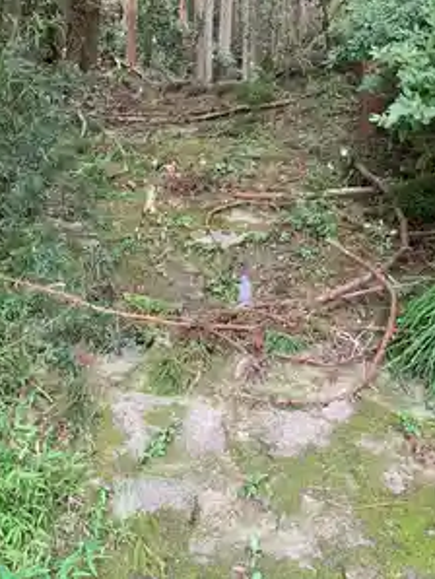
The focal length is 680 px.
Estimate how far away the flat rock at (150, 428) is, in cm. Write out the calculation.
Opposite edges: (110, 405), (182, 405)
Actual span ~ 23.3 cm
Apparent span = 182 - 110 = 72 px
Depth = focal length * actual span / apparent span = 680 * 23.3 / 72 = 220.1 cm
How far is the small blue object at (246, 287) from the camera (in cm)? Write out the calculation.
Opposite edges: (244, 271), (244, 307)
Actual span ~ 15.6 cm
Apparent span = 307 - 271 = 36 px
Depth = focal length * actual span / apparent span = 680 * 15.6 / 36 = 294.7 cm
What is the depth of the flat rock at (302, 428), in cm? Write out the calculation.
Opposite edges: (238, 426), (349, 417)
Actual span ~ 35.8 cm
Apparent span = sqrt((349 - 238)**2 + (426 - 417)**2) = 111 px
Depth = focal length * actual span / apparent span = 680 * 35.8 / 111 = 219.3 cm
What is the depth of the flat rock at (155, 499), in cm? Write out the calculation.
Opposite edges: (111, 499), (197, 494)
Actual span ~ 24.2 cm
Apparent span = sqrt((197 - 111)**2 + (499 - 494)**2) = 86 px
Depth = focal length * actual span / apparent span = 680 * 24.2 / 86 = 191.3 cm
